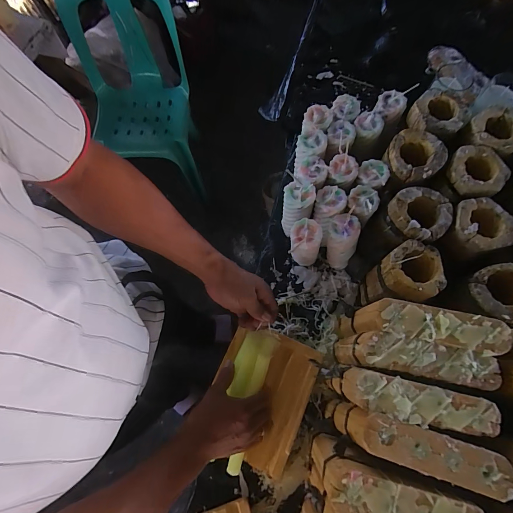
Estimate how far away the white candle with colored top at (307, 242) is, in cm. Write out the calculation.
Edges: (305, 218), (305, 266)
Real size ≈ 9.0 cm
Size in pixels = 266 - 218 = 48 px
Focal length ≈ 310 px
Depth = focal length × real size / size in pixels = 310 × 9.0 / 48 = 58.1 cm
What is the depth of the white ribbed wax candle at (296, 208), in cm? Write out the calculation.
Edges: (294, 180), (289, 236)
Real size ≈ 10.7 cm
Size in pixels = √((294 - 289)² + (236 - 180)²) = 56 px
Depth = focal length × real size / size in pixels = 310 × 10.7 / 56 = 59.2 cm
